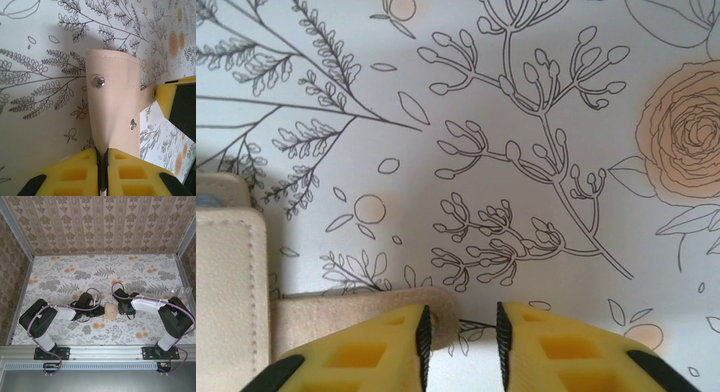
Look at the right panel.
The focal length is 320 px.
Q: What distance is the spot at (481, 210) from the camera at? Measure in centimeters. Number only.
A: 9
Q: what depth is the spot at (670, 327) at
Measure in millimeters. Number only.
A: 100
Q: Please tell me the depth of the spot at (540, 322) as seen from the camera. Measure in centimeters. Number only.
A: 8
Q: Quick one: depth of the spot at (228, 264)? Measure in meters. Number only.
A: 0.09
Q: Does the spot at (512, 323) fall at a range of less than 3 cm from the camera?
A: No.
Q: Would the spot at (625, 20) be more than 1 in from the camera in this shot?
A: Yes.
